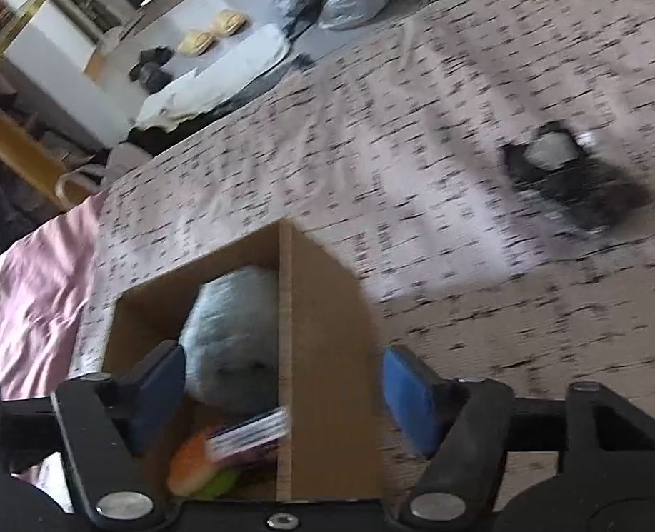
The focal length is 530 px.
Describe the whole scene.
A black gripper with blue pads is positioned by an open brown box holding a grey bundle and some colourful items. The box rests on a pale cloth with dark, broken line markings, and a dark item with a pale grey patch lies farther across it. Pink fabric is at the left, and a pair of yellow footwear is on the floor in the background.

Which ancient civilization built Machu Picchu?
The Inca civilization built Machu Picchu.

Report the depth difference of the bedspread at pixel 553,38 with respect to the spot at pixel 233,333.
10 cm more distance.

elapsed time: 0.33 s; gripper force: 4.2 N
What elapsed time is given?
The elapsed time given is 0.33 s.

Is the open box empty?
No, there are several things inside the box.

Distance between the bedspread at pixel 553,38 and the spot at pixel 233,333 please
That's roughly 34 cm.

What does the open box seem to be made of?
It seems to be made of cardboard.

